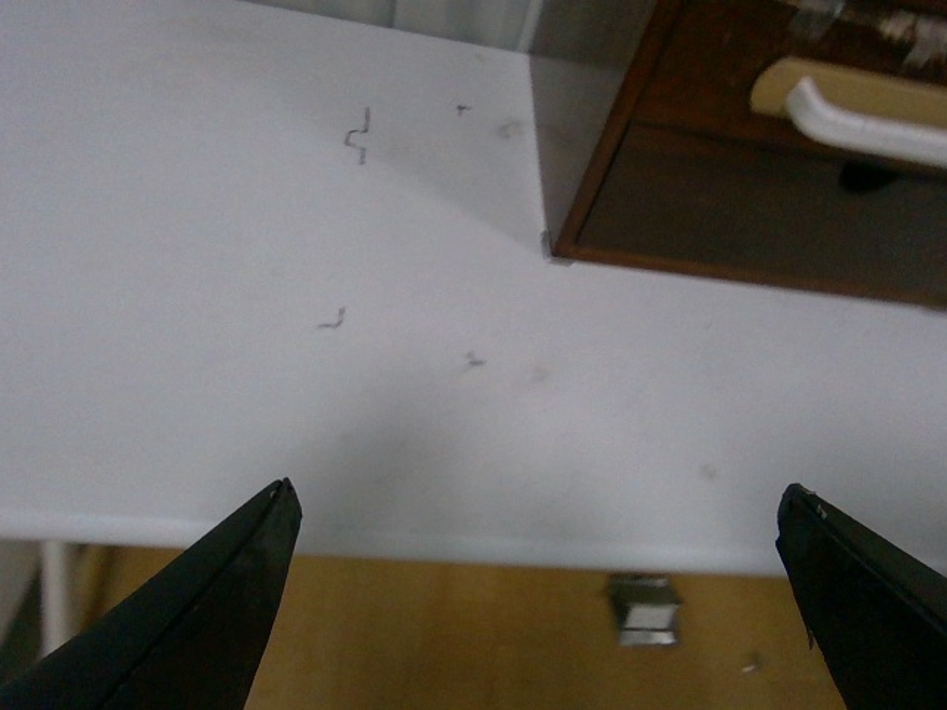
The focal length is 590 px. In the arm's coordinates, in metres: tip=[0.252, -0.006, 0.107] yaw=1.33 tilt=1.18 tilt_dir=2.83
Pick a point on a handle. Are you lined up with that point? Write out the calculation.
Handle: pixel (866, 122)
Where the gripper would land if lowered vertically: (406, 674)
Gap right in the image ≈ 0.195 m
Gap up in the image ≈ 0.228 m
Image right, in the arm's axes = (cos(yaw), sin(yaw)) = (cos(1.33), sin(1.33)) = (0.238, 0.971)
Image up, in the arm's axes = (-sin(yaw), cos(yaw)) = (-0.971, 0.238)
Move = gap right · image right + gap up · image up = 0.195 · (0.238, 0.971) + 0.228 · (-0.971, 0.238) = (-0.175, 0.244) m
Target = tip + move = (0.252, -0.006) + (-0.175, 0.244) = (0.077, 0.238) m
Length of the move = √((-0.175)² + 0.244²) = 0.300 m
Lined up (within 0.02 m)? 0.300 ≥ 0.02, so no
